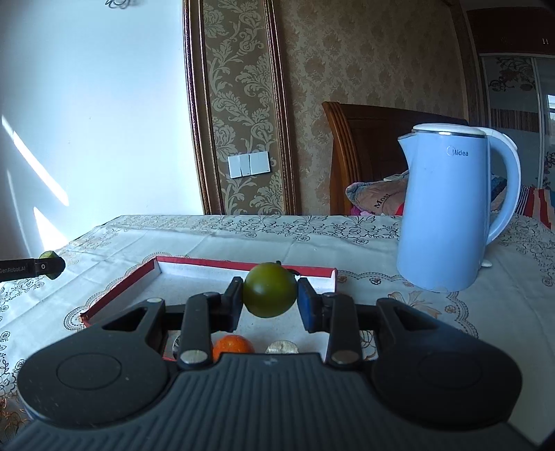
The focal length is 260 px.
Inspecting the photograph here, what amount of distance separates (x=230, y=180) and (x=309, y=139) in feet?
1.465

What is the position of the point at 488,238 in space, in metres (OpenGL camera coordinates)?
(0.339, -0.029, -0.292)

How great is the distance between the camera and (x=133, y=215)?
0.838 m

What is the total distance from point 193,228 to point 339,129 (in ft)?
2.774

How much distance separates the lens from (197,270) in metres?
0.415

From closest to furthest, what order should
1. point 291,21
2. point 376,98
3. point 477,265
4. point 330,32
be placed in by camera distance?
point 477,265, point 291,21, point 330,32, point 376,98

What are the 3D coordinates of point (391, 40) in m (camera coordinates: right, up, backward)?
(0.820, 1.198, -1.282)

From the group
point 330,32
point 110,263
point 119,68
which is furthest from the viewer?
point 330,32

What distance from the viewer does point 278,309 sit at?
129 mm

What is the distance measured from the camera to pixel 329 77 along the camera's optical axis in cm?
116.4

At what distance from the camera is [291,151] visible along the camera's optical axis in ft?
3.716

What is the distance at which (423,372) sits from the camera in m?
0.045

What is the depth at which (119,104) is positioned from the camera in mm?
830

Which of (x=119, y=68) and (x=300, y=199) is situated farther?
(x=300, y=199)

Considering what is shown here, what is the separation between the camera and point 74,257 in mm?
535

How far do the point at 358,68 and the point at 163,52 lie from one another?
103.2 centimetres

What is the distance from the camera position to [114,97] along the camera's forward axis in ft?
2.673

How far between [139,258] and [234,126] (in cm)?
67.7

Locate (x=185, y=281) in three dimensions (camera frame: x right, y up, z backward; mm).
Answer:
(-142, -104, -412)

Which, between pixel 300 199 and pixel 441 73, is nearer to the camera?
pixel 300 199

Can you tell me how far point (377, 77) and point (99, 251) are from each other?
1613mm

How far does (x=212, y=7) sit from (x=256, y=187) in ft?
2.742

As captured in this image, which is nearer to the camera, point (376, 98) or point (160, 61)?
point (160, 61)
